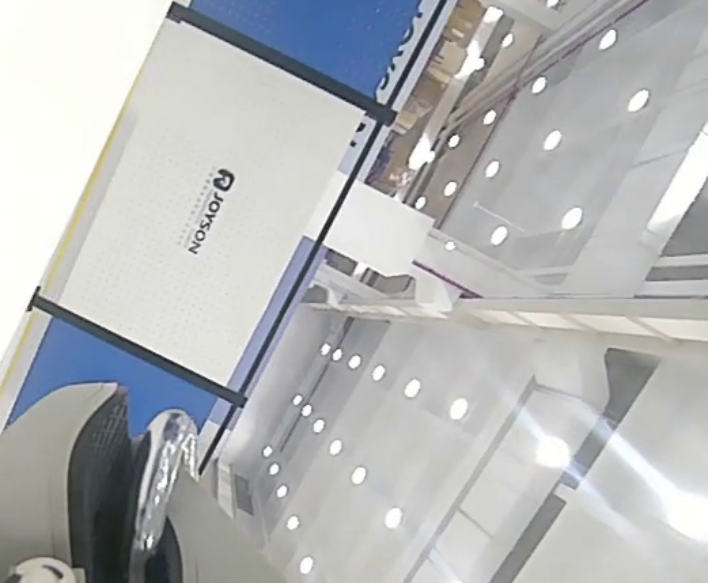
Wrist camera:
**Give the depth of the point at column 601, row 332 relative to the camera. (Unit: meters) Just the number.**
9.485

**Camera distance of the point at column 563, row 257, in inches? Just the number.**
374.1

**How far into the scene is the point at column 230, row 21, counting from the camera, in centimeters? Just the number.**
319.3

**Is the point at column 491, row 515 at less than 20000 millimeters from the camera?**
Yes

